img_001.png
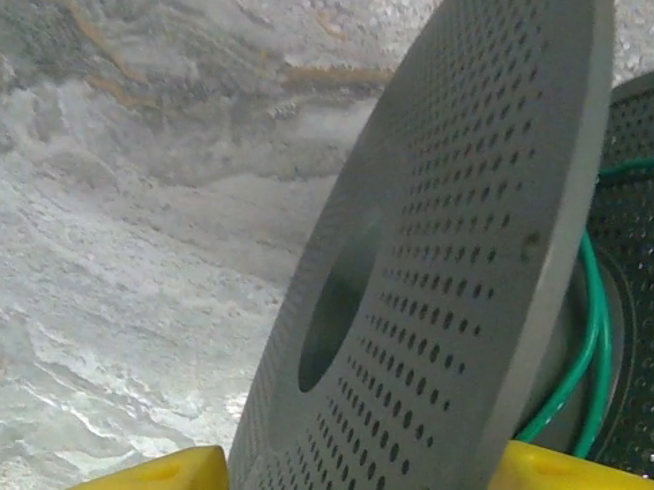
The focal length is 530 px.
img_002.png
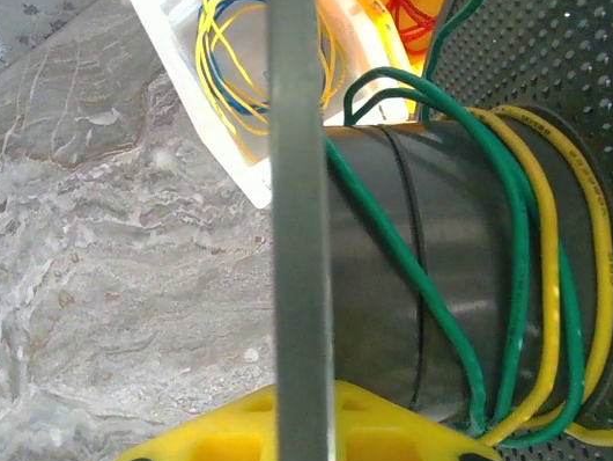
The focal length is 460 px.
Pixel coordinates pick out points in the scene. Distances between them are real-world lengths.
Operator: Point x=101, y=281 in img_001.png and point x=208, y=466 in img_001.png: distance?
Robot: 18.5 centimetres
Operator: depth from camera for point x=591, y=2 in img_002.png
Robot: 9.2 centimetres
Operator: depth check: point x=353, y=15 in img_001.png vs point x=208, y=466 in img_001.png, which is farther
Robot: point x=353, y=15 in img_001.png
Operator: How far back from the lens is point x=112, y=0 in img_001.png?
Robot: 22.2 centimetres
